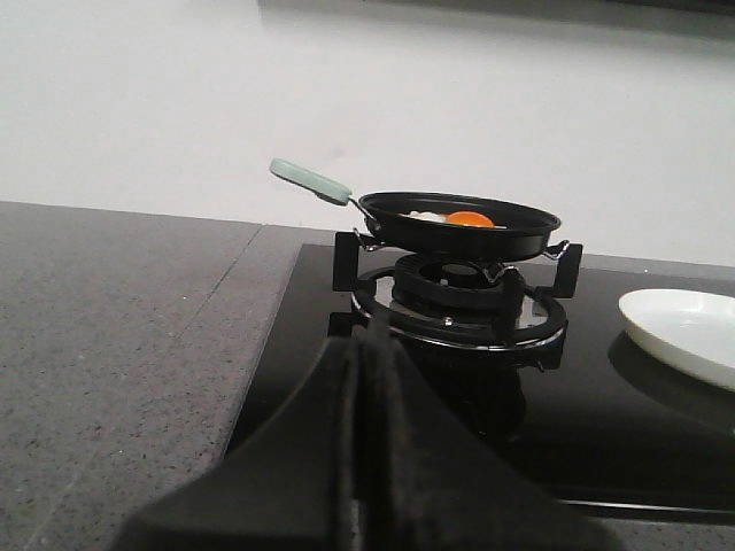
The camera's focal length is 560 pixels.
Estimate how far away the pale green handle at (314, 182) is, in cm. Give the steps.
Real size: about 6.4 cm
Opposite edges: (271, 161), (349, 200)
Size in pixels = sqrt((349 - 271)^2 + (200 - 161)^2) = 87 px
Distance from the camera = focal length * real size / size in pixels = 560 * 6.4 / 87 = 41.2 cm
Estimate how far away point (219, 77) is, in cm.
68.3
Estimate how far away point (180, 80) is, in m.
0.683
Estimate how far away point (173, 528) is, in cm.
5.4
